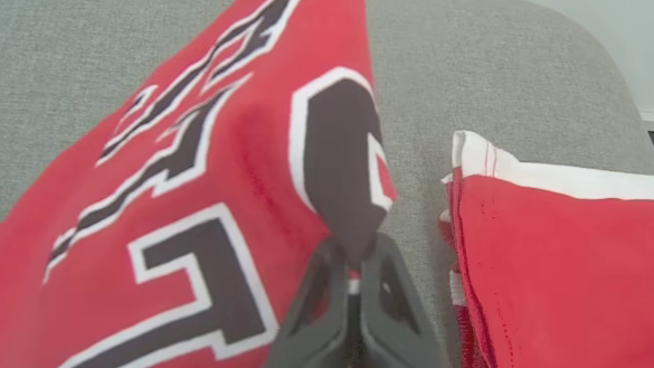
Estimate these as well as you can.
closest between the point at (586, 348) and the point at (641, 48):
the point at (586, 348)
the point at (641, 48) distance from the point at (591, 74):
30.5 centimetres
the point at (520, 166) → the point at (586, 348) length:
8.8 centimetres
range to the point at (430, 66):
34.8 centimetres
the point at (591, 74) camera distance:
38.7 centimetres
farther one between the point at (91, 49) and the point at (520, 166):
the point at (91, 49)
